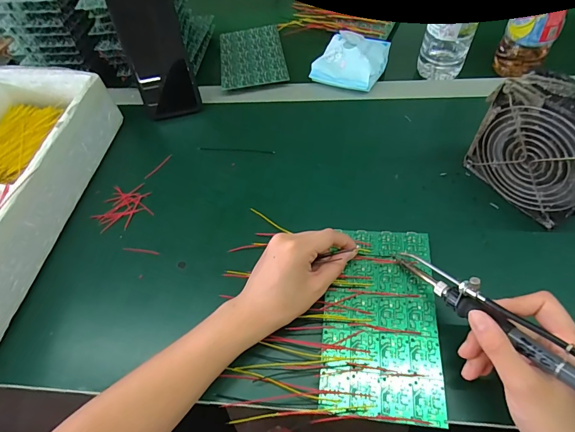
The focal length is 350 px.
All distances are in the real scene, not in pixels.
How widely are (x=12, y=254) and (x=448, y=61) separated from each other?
0.607m

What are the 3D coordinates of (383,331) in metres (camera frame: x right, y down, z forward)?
(0.087, 0.105, 0.319)

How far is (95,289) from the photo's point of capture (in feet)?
1.256

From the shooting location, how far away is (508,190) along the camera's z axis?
1.268ft

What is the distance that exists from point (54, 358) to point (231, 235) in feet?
0.710

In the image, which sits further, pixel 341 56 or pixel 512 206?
pixel 341 56

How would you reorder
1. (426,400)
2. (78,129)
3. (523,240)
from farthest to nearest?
(78,129) > (523,240) > (426,400)

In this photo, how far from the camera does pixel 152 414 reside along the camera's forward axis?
27.6 centimetres

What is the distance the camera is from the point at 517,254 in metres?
0.363

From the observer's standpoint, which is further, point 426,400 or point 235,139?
point 235,139

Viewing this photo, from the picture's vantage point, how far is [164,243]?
0.403 m

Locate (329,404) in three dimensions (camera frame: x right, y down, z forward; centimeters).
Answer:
(3.5, 15.6, 29.1)

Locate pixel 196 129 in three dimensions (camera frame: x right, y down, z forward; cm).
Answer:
(-13.2, -12.6, 50.8)

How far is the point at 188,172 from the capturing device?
0.459m

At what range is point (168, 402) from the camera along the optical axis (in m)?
0.282

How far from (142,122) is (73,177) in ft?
0.452

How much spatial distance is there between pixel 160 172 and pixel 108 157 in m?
0.087

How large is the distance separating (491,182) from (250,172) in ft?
0.935

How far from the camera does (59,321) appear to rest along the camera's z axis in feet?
1.225

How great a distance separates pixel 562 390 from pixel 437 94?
385 mm

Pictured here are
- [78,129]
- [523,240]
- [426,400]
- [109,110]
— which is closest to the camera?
[426,400]

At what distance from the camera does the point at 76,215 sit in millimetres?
441

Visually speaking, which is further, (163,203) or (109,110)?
(109,110)
